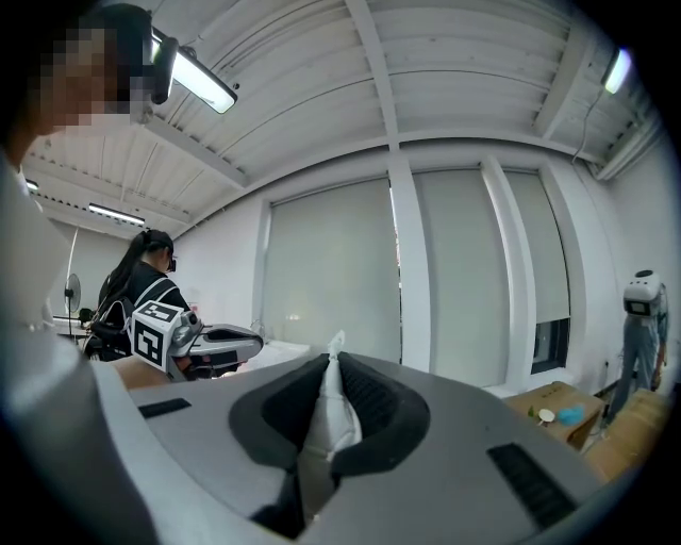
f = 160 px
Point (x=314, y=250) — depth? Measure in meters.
approximately 1.592 meters
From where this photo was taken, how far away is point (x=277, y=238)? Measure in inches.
approximately 70.4 inches
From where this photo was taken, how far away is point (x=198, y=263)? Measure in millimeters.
approximately 2168 millimeters
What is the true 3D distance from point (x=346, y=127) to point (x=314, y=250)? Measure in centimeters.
approximately 123.4 centimeters
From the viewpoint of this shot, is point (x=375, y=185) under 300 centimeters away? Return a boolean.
true
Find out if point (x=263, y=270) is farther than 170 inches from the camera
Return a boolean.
false
